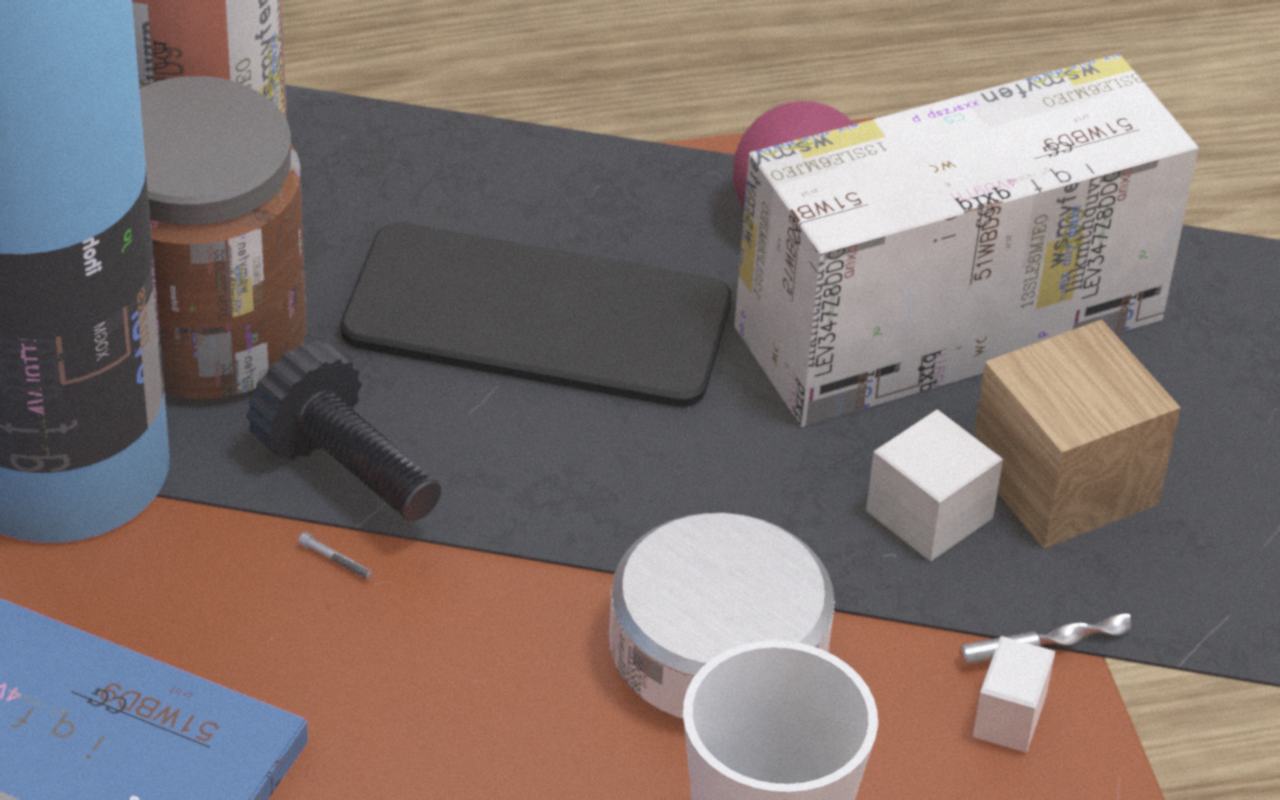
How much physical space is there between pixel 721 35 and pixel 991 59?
209 millimetres

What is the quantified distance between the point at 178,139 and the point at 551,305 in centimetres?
18.3

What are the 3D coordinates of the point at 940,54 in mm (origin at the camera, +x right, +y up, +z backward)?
(232, 267, -2595)

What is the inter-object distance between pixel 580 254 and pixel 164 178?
0.687ft

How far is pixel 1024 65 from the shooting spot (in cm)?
259.0

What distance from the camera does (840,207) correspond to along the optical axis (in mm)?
1340

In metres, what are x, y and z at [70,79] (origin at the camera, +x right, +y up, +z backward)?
(-0.199, 0.112, -1.172)

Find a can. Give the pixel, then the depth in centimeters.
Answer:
(711, 600), 127.5 centimeters

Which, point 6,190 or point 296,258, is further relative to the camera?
point 296,258

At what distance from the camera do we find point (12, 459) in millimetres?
1296

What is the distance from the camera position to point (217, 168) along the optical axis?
1.32m

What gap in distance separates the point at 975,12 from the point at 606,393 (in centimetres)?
130.2

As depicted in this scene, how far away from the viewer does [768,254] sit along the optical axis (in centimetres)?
137.2

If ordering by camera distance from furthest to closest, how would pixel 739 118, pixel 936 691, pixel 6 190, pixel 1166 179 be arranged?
1. pixel 739 118
2. pixel 1166 179
3. pixel 936 691
4. pixel 6 190

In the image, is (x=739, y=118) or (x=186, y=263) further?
(x=739, y=118)

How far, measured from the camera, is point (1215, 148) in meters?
2.53

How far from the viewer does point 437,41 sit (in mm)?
2581

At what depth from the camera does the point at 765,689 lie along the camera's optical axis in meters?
1.20

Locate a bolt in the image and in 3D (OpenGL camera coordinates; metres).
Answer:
(333, 555), at (-0.121, -0.061, -1.327)
